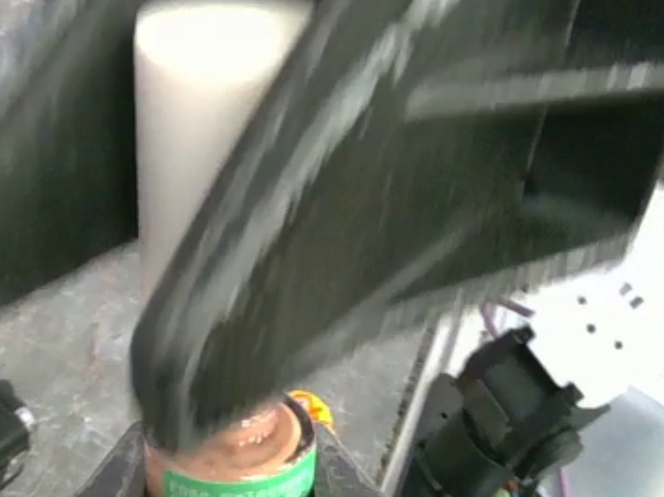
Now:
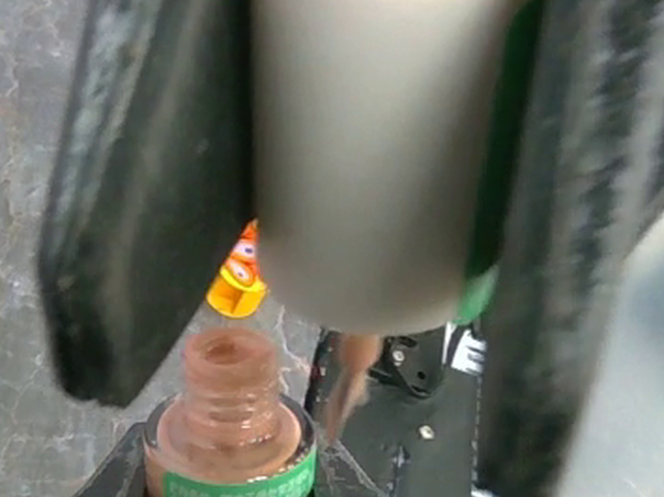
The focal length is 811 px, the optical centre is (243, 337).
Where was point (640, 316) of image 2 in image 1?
out of view
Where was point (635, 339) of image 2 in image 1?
out of view
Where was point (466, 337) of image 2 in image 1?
out of view
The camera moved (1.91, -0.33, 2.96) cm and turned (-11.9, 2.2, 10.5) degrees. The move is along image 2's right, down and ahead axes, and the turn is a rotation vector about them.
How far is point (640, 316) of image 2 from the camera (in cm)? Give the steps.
Match in image 1: out of view, so can't triangulate
Estimated depth ≈ 66.1 cm
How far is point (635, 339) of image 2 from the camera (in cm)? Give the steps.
Match in image 1: out of view, so can't triangulate
Estimated depth ≈ 64.3 cm
